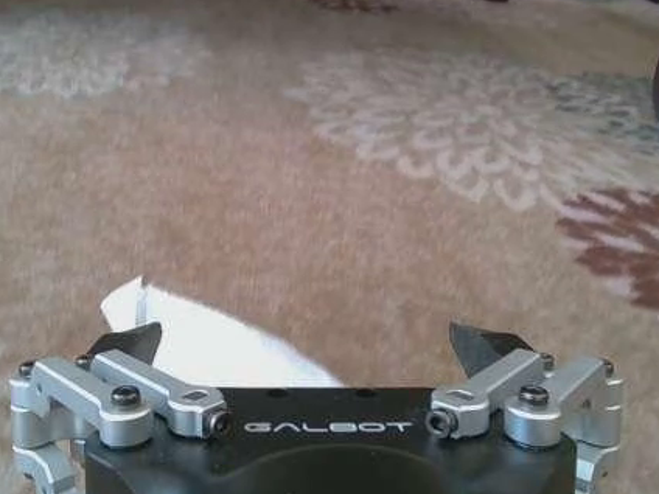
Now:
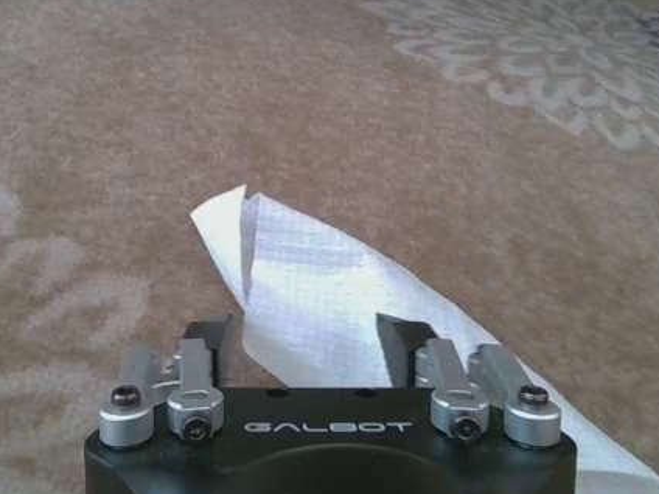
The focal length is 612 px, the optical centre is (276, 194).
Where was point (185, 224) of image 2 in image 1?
[99, 314]
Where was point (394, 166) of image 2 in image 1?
[300, 245]
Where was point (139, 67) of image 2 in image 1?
[72, 168]
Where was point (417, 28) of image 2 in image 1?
[337, 111]
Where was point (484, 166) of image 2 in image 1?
[385, 238]
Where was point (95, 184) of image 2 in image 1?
[21, 282]
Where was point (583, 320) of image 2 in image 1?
[461, 376]
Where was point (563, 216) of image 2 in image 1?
[454, 280]
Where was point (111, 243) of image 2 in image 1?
[30, 336]
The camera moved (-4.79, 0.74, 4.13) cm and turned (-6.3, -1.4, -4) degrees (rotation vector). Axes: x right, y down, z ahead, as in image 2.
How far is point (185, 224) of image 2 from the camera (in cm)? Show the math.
In image 1: (99, 314)
Lens distortion: small
Without the rotation = (99, 314) rotated by (6.3, 1.4, 4) degrees = (112, 233)
Parallax in x = 112 − 185 = -73 px
Pixels from centre = 112 − 276 = -164 px
Depth = (focal length × move right − pixels from centre × move ahead) ÷ parallax = (612 × (-4.79) − (-164) × 4.13) ÷ (-73) = (-2931.48 − (-677.32)) ÷ (-73) = -2254.16 ÷ (-73) = 30.9 cm
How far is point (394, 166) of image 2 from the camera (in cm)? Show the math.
In image 1: (300, 245)
Lens distortion: small
Without the rotation = (300, 245) rotated by (6.3, 1.4, 4) degrees = (314, 180)
Parallax in x = 314 − 394 = -80 px
Pixels from centre = 314 − 276 = 38 px
Depth = (focal length × move right − pixels from centre × move ahead) ÷ parallax = (612 × (-4.79) − 38 × 4.13) ÷ (-80) = (-2931.48 − 156.94) ÷ (-80) = -3088.42 ÷ (-80) = 38.6 cm
